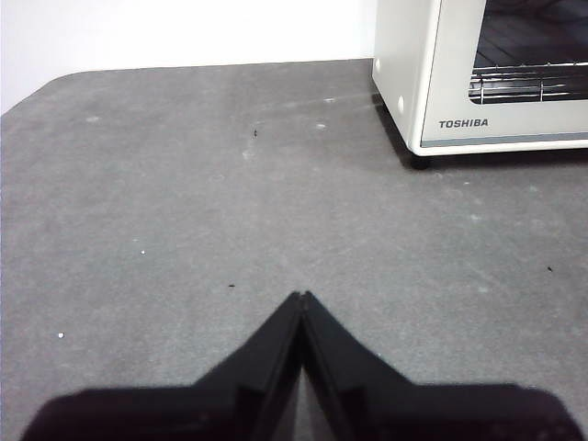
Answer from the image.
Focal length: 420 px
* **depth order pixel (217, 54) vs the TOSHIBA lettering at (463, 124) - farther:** Pixel (217, 54)
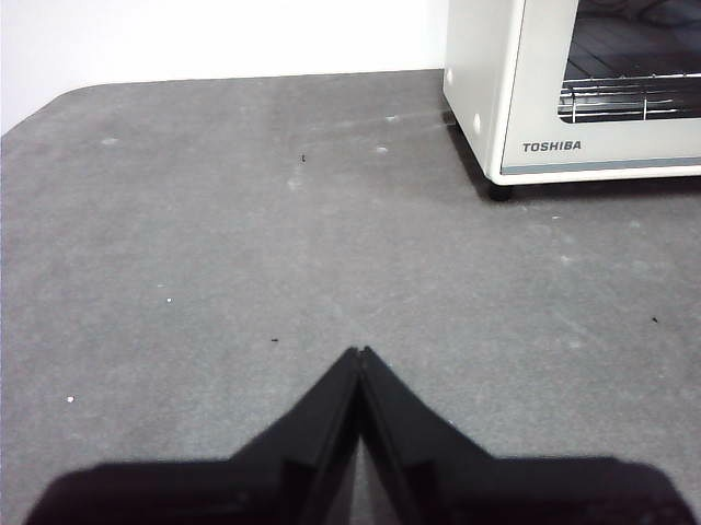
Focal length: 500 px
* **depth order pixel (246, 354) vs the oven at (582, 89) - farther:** The oven at (582, 89)
